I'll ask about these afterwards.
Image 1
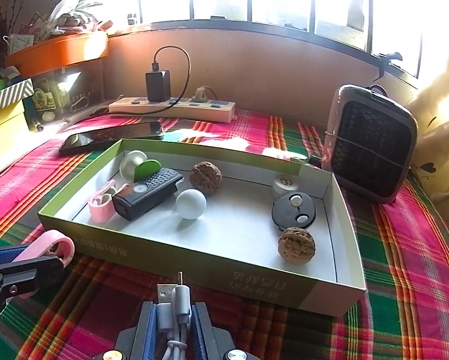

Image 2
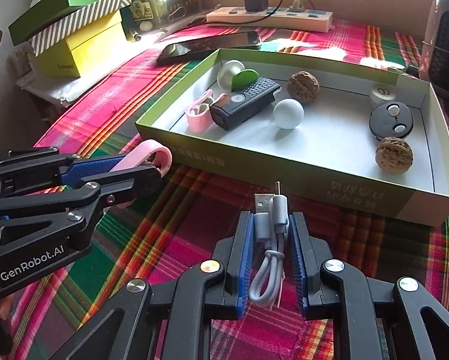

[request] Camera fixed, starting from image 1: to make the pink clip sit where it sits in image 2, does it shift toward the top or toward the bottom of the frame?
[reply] Toward the top.
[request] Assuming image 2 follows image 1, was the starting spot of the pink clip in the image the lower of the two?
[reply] Yes.
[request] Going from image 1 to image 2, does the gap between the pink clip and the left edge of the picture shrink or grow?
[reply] Grow.
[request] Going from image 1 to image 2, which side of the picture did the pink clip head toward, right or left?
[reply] Right.
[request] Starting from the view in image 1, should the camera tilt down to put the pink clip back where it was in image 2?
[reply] Yes.
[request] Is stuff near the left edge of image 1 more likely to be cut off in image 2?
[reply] No.
